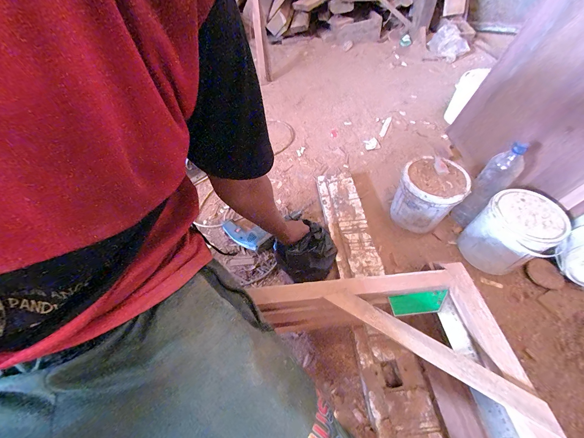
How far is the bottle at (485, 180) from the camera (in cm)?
74.7
